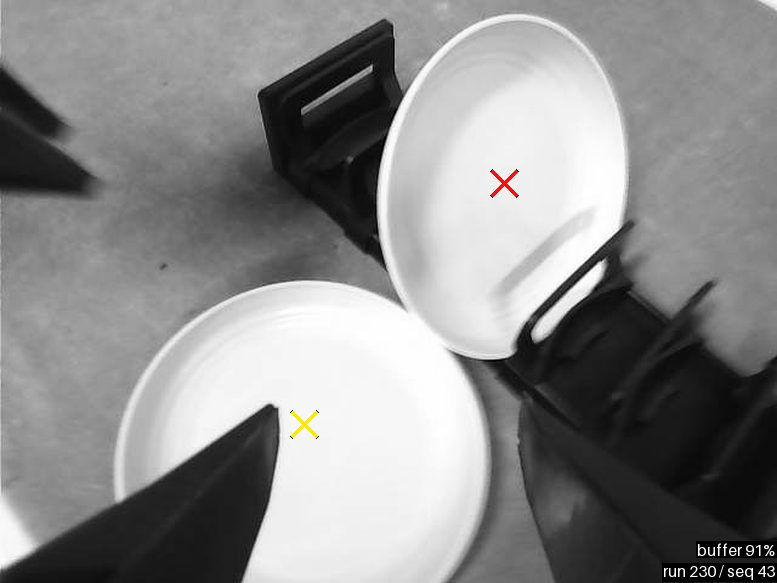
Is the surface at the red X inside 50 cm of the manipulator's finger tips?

Yep.

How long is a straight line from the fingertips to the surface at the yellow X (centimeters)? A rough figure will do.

23 cm.

